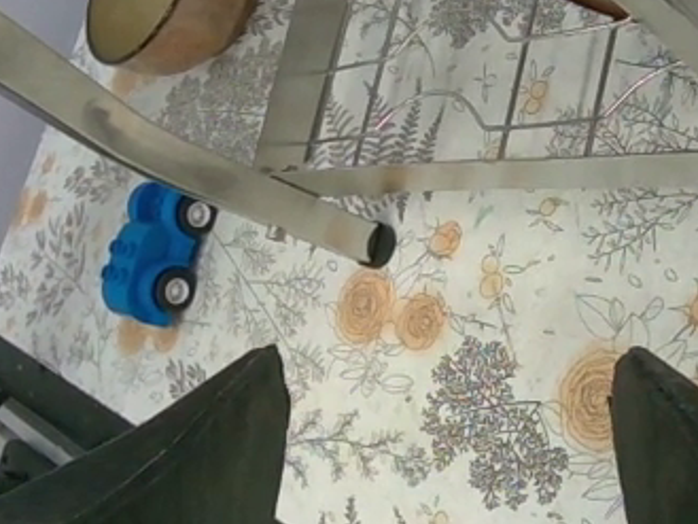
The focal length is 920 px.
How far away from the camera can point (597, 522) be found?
330mm

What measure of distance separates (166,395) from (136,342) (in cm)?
5.8

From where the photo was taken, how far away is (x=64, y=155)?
2.515ft

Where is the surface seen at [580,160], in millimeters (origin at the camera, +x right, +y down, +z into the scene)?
(75, -33, 291)

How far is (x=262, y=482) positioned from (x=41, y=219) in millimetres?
683

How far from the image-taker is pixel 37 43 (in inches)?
11.76

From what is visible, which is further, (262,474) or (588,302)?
(588,302)

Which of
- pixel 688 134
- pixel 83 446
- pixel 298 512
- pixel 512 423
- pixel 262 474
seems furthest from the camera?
pixel 83 446

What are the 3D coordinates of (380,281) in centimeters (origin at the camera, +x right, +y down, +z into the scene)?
(1.7, 0.9, 45.1)

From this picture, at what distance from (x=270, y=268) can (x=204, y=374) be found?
75 mm

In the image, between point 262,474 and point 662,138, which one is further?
point 662,138

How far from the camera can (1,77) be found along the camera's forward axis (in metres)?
0.290

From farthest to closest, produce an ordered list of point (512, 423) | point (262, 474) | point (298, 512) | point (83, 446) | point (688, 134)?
point (83, 446) → point (298, 512) → point (512, 423) → point (688, 134) → point (262, 474)

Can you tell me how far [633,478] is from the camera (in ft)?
0.417

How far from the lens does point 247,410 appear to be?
0.124m

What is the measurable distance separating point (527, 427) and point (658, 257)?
8.6cm

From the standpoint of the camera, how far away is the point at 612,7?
0.319 m

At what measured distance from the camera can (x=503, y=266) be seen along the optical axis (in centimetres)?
39.6

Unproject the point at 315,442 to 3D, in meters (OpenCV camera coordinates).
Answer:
(-0.015, 0.088, 0.455)

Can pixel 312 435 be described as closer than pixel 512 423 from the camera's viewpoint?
No

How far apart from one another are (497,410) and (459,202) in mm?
102

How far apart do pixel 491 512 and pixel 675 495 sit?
0.276 m

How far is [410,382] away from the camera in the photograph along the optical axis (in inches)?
16.47
